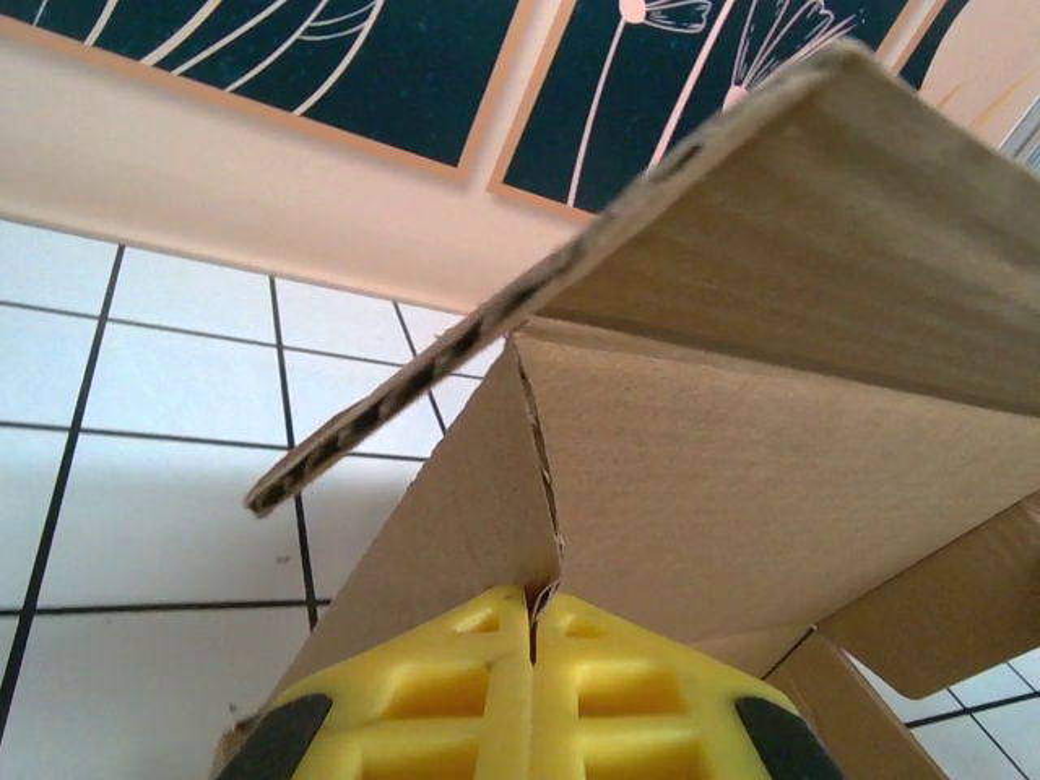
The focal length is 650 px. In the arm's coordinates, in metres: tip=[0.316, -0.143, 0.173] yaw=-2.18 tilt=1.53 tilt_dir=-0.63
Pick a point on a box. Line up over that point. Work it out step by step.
Box: pixel (749, 429)
Where the gripper would land: (526, 627)
Gap right in the image ~ 0.047 m
Gap up in the image ~ 0.057 m
Image right, in the arm's axes = (cos(yaw), sin(yaw)) = (cos(-2.18), sin(-2.18)) = (-0.572, -0.820)
Image up, in the arm's axes = (-sin(yaw), cos(yaw)) = (0.820, -0.572)
Move = gap right * image right + gap up * image up = 0.047 * (-0.572, -0.820) + 0.057 * (0.820, -0.572) = (0.020, -0.071) m
Target = tip + move = (0.316, -0.143) + (0.020, -0.071) = (0.336, -0.214) m
Length of the move = sqrt(0.020**2 + (-0.071)**2) = 0.074 m
Lined up to begin with (within 0.02 m)? 0.074 >= 0.02, so no
